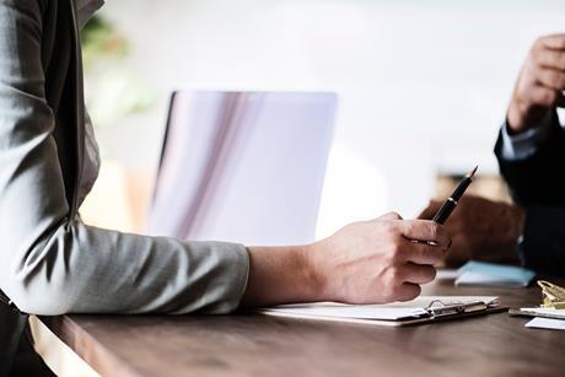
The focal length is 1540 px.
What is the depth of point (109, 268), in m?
1.406
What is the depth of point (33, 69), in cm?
144.7
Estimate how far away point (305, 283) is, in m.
1.466
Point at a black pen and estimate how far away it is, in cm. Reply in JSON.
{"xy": [453, 198], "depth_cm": 152.9}
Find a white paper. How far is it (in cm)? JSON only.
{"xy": [376, 308], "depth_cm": 148.8}
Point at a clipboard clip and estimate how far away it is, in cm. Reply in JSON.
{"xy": [455, 307], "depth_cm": 148.9}
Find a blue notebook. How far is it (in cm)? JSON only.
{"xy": [494, 275], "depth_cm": 183.9}
